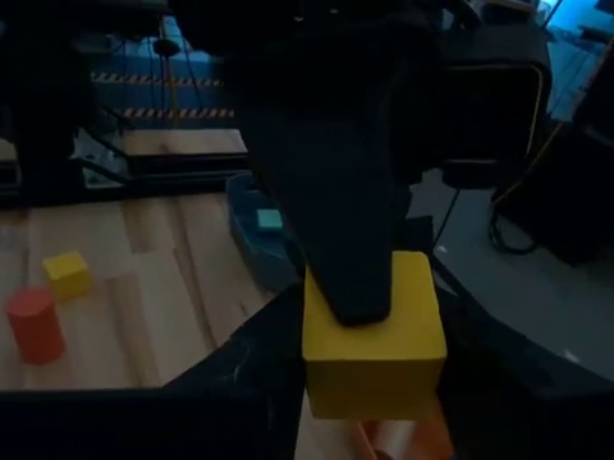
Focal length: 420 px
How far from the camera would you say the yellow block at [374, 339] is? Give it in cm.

approximately 8.7 cm

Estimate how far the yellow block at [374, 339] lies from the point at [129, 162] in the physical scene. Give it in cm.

approximately 54.4 cm

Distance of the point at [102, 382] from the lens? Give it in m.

approximately 0.343 m

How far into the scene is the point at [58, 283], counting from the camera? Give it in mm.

approximately 383 mm

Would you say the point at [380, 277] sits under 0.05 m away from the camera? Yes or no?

no

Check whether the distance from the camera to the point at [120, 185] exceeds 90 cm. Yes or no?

no

